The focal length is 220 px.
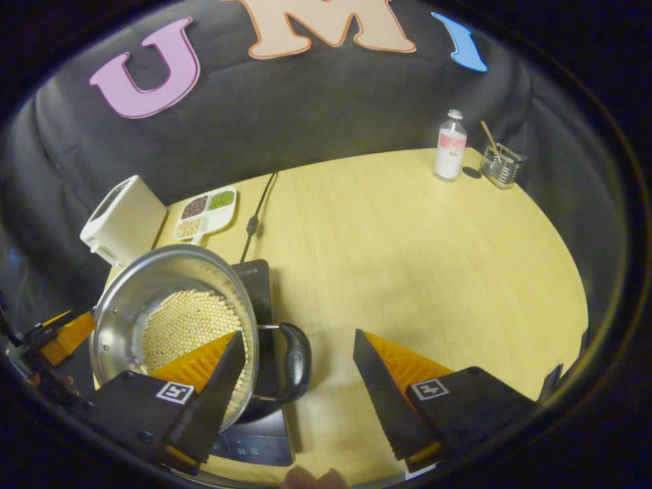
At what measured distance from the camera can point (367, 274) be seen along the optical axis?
0.32 m

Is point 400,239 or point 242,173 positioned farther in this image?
point 242,173

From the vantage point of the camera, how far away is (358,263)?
1.093ft

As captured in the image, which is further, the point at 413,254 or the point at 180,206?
the point at 180,206

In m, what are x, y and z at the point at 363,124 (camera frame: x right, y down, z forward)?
(0.098, -0.322, 0.443)

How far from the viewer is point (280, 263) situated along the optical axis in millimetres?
350

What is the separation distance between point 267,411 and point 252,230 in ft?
1.04

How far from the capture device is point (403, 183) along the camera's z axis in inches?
17.53

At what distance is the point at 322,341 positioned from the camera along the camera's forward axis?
26.1 cm

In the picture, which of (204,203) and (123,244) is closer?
(123,244)

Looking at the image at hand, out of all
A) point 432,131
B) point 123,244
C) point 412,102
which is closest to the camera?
point 123,244

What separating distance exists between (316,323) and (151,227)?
0.45 m

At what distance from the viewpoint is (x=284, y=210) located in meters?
0.43

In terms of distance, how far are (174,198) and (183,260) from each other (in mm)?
393

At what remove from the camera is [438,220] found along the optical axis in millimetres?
370

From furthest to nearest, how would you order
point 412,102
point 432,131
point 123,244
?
point 432,131
point 412,102
point 123,244

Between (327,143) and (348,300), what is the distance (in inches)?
16.25

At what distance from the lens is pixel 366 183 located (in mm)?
458

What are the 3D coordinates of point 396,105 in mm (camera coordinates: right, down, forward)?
(182, -370, 398)

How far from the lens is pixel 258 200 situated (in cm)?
46.4

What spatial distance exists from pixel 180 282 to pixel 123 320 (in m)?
0.12

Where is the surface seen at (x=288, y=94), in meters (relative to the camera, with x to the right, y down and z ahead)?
(-0.064, -0.351, 0.343)

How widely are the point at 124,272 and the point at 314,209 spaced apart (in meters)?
0.35
